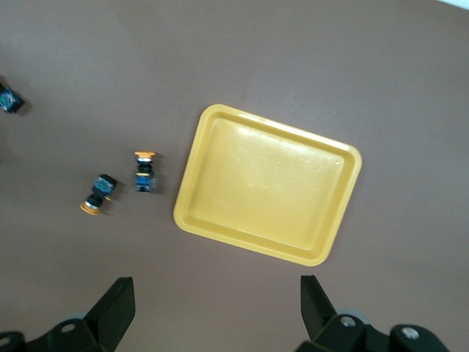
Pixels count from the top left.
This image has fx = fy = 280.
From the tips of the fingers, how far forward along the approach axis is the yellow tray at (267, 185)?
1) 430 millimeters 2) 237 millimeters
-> 1
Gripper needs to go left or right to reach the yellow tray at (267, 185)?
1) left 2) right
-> 2
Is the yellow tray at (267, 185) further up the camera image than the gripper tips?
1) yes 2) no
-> 1
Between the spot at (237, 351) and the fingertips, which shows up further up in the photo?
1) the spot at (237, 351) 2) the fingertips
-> 2
